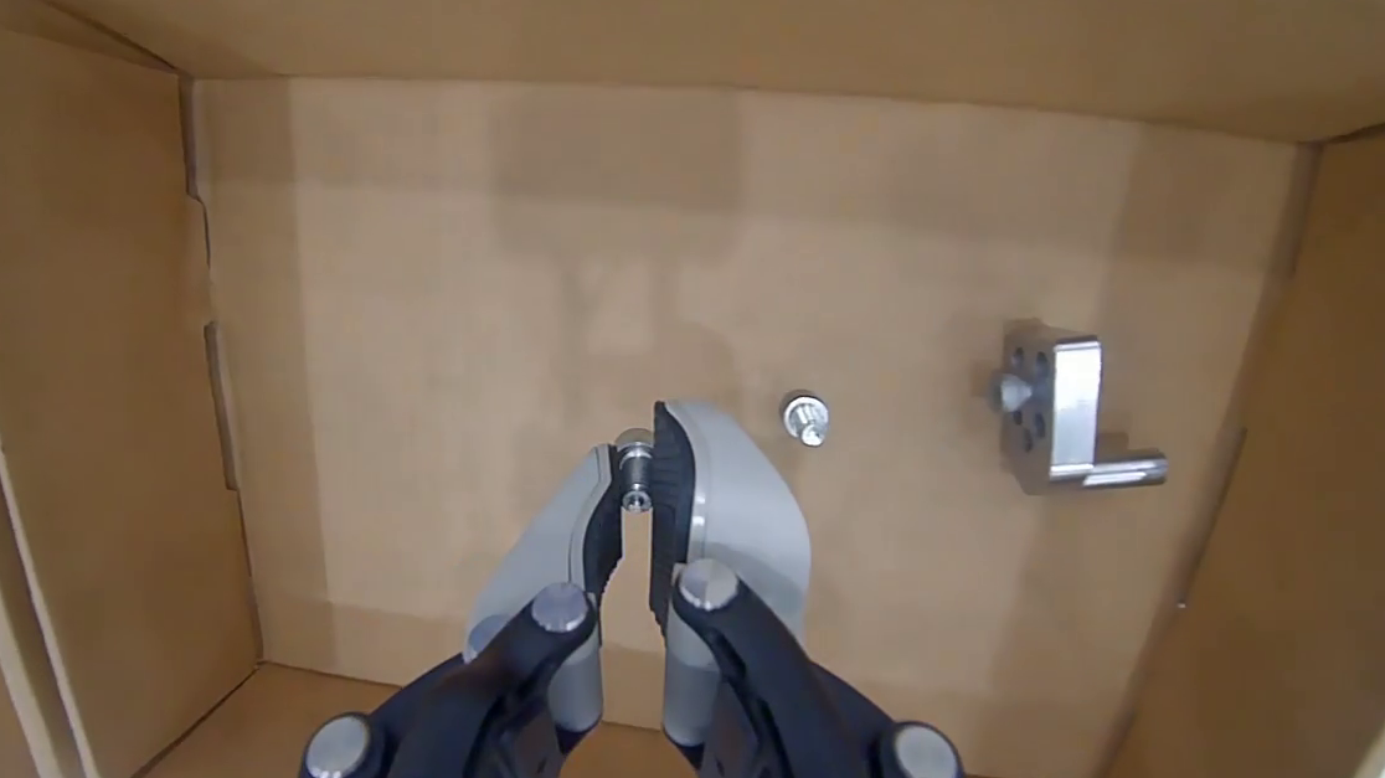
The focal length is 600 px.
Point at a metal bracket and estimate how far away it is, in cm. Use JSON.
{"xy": [1050, 382], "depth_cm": 13.7}
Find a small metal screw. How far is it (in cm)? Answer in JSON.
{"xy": [807, 418], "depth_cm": 16.4}
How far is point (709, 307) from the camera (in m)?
0.162
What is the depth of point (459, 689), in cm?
7.6
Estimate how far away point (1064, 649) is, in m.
0.177
